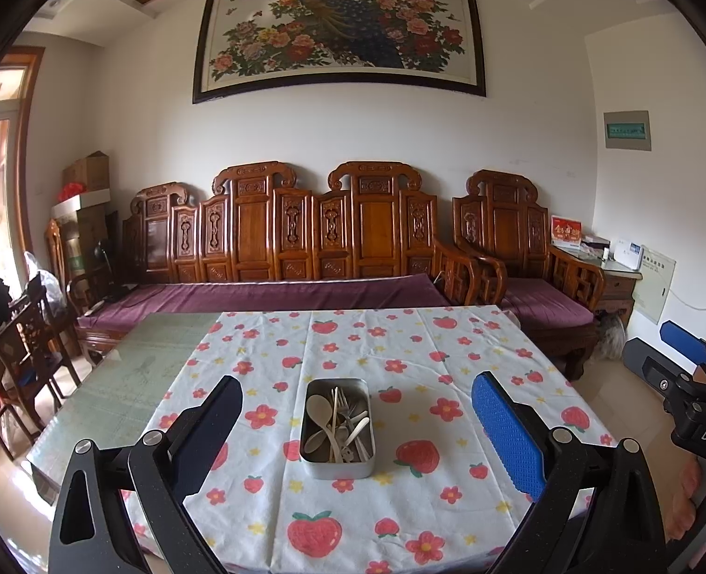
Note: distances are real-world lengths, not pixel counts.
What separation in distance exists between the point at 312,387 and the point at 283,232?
3.839 feet

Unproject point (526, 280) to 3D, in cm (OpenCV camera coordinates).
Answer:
(104.5, -4.5, 150.9)

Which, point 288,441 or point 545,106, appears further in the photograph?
point 545,106

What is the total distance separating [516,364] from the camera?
662 millimetres

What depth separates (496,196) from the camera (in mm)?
1530

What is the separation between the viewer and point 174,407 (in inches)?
20.41

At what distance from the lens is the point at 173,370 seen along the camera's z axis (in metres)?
0.644

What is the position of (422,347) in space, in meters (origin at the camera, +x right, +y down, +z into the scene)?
(0.191, 0.167, 0.760)

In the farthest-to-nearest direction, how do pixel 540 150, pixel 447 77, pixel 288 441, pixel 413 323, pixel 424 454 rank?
pixel 540 150 > pixel 447 77 > pixel 413 323 > pixel 288 441 > pixel 424 454

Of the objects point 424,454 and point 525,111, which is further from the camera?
point 525,111

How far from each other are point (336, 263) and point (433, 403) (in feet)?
3.695

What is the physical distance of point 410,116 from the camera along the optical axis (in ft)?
4.682

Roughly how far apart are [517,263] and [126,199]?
8.884 feet

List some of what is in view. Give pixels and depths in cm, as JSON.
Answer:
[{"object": "metal tin", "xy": [337, 428], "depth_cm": 48.3}, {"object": "strawberry-print tablecloth", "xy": [404, 351], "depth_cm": 74.6}]

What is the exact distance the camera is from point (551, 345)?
1.095 metres

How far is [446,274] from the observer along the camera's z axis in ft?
4.478

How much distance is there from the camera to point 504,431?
0.262 ft

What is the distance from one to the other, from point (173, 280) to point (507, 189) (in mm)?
2174
